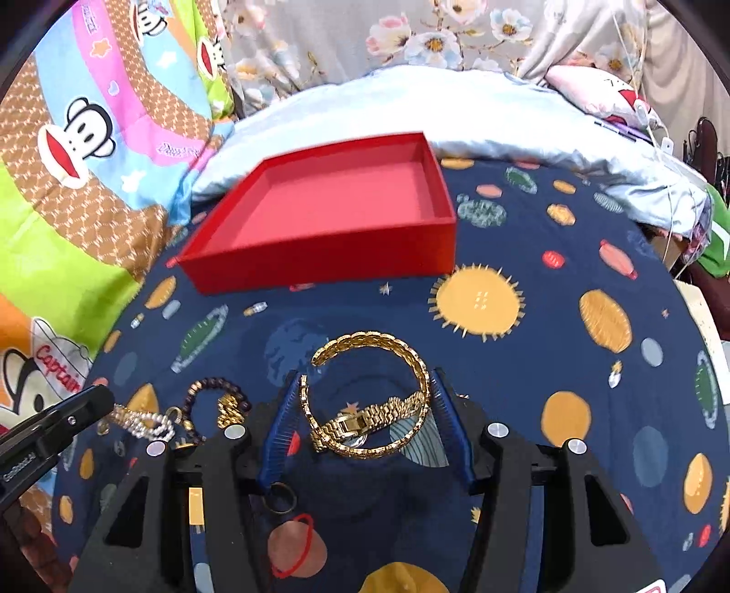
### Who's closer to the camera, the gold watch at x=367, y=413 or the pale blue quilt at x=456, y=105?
the gold watch

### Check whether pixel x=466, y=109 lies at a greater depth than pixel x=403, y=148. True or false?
true

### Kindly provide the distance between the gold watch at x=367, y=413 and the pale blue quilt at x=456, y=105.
0.654 m

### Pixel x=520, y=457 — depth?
0.061 m

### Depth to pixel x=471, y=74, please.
0.739 m

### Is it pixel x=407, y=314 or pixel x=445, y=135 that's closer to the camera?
pixel x=407, y=314

